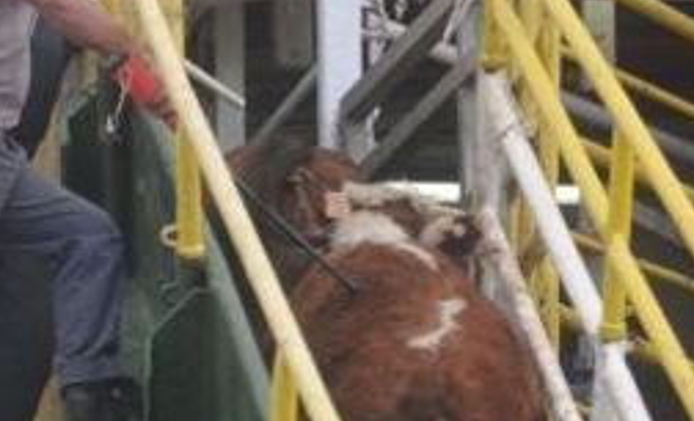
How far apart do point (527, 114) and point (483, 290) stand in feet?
2.41

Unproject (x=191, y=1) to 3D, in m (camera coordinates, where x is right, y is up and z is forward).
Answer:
(-0.54, 0.73, 26.34)

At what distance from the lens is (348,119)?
23624 mm

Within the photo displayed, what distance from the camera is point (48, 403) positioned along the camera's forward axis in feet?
79.8

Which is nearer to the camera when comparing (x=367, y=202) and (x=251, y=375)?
(x=251, y=375)

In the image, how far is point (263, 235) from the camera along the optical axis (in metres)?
19.5

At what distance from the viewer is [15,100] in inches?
745

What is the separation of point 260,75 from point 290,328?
14215mm

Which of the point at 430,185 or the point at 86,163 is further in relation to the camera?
the point at 430,185

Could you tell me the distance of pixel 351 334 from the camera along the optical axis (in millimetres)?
18314

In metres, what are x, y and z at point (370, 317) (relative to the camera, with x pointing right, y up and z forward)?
(0.06, -0.26, 18.41)

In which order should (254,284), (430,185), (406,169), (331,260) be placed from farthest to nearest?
1. (430,185)
2. (406,169)
3. (331,260)
4. (254,284)

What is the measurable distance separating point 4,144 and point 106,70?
0.93 metres

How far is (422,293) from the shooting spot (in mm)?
18626

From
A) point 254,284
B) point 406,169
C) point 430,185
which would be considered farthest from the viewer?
point 430,185

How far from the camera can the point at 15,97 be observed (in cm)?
1891

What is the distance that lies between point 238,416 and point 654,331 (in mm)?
1098

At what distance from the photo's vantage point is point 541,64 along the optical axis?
64.7 ft

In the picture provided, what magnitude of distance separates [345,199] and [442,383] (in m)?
1.98

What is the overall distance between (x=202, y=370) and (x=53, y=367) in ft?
5.55

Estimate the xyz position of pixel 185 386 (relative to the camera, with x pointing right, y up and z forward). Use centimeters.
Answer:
(-37, -41, 1753)

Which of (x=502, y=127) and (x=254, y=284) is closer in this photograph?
(x=254, y=284)

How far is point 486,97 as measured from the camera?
67.6 ft
